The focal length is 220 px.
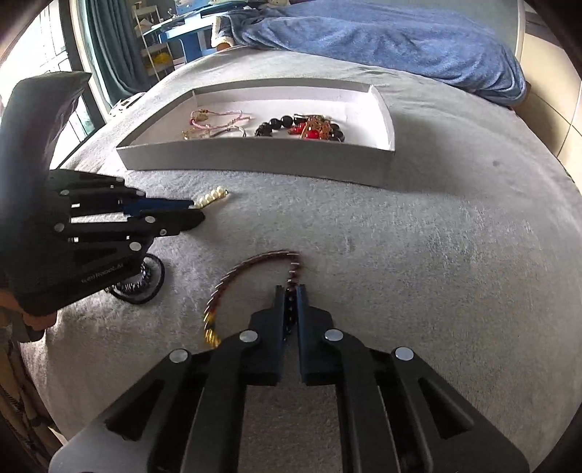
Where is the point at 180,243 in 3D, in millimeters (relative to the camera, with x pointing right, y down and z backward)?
(-77, 3, -147)

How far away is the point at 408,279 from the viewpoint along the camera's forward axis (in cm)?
12.2

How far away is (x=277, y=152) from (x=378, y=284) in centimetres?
11.9

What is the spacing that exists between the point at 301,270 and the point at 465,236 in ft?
0.439

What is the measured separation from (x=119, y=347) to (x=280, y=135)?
0.239 metres

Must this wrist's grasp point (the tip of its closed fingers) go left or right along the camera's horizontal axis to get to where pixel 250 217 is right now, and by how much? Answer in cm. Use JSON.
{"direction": "left", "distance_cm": 2.8}

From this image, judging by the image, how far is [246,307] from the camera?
0.119 metres

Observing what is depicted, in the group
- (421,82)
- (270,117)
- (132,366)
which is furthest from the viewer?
(421,82)

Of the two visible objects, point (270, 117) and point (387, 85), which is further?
point (387, 85)

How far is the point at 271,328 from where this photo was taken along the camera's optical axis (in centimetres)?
8.5

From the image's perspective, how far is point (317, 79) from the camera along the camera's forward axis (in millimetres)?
256

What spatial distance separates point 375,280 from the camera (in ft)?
0.406

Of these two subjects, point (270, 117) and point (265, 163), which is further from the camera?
point (270, 117)

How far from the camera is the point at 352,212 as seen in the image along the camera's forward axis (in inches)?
6.13

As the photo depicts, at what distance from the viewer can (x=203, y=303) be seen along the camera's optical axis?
121 millimetres

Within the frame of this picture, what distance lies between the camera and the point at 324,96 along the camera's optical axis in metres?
0.272

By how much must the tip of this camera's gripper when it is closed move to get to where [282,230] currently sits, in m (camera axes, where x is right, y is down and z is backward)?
(-0.005, -0.042, -0.020)

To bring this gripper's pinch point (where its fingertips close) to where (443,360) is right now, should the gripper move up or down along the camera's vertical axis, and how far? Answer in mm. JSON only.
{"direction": "down", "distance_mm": 31}

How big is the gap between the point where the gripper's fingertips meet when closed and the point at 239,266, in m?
0.037

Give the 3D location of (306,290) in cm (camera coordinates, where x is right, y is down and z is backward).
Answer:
(1.0, 2.9, -12.4)

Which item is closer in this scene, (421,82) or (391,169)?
(391,169)

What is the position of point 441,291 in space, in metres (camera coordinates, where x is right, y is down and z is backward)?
(0.096, 0.033, -0.114)

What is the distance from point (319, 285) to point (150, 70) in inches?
91.81

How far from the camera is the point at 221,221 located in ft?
0.514

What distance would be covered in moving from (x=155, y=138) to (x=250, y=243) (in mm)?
234

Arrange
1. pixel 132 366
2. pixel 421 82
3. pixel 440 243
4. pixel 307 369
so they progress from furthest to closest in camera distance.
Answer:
1. pixel 421 82
2. pixel 440 243
3. pixel 132 366
4. pixel 307 369

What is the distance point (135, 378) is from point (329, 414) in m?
0.110
